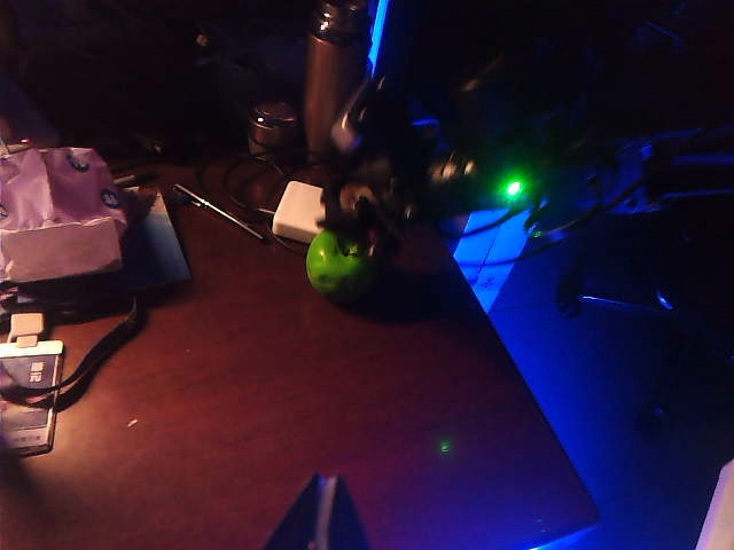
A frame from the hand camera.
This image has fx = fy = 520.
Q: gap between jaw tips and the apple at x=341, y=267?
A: 43.9 cm
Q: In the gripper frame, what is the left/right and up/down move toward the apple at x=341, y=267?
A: 3.1 cm to the left, 17.0 cm down
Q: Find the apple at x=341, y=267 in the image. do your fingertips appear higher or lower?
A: lower
